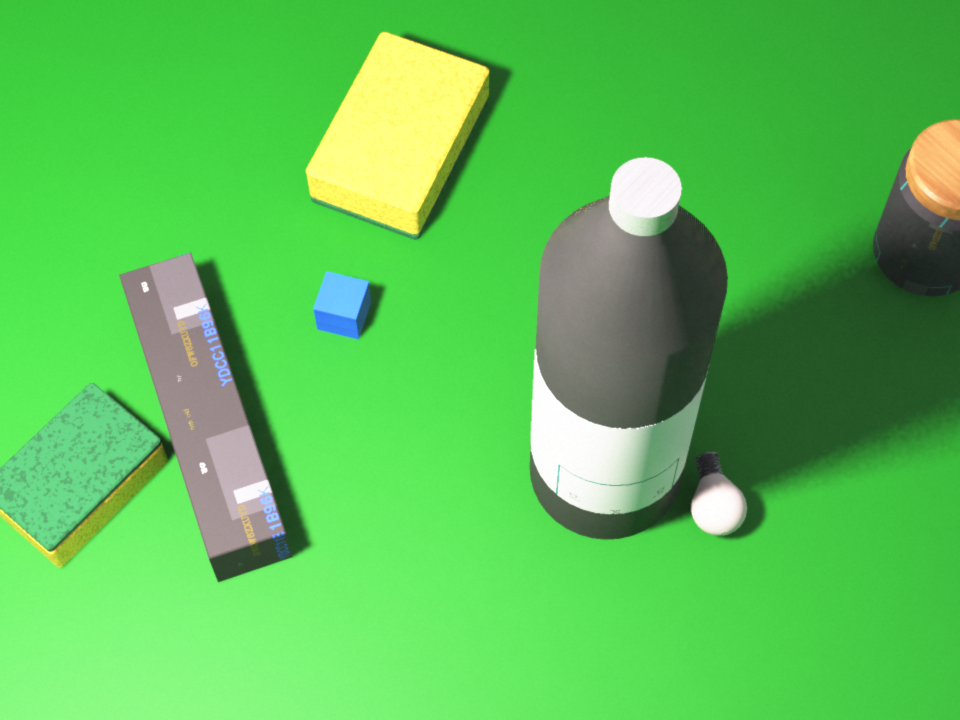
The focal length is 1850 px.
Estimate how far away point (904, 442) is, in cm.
108.1
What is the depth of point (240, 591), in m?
1.042
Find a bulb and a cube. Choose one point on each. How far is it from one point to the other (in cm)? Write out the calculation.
Bulb: pixel (716, 498), depth ~ 103.3 cm
Cube: pixel (342, 305), depth ~ 109.2 cm
Gap across the image ~ 23.9 cm
Depth gap = 109.2 - 103.3 = 5.9 cm
Total distance = sqrt(gap across the image**2 + depth gap**2) = sqrt(23.9**2 + 5.9**2) = 24.6 cm
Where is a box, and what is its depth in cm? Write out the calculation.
Location: (205, 418)
Edge pixels: (153, 264), (255, 569)
Span in the image = sqrt((255 - 153)**2 + (569 - 264)**2) = 322 px
Actual span ~ 19.2 cm
Depth = focal length * actual span / span in the image = 1850 * 19.2 / 322 = 110.3 cm
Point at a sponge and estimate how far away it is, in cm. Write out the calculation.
Location: (399, 135)
Edge pixels: (356, 218), (439, 51)
Span in the image = sqrt((439 - 356)**2 + (218 - 51)**2) = 186 px
Actual span ~ 11.9 cm
Depth = focal length * actual span / span in the image = 1850 * 11.9 / 186 = 118.4 cm
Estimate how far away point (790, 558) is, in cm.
104.9
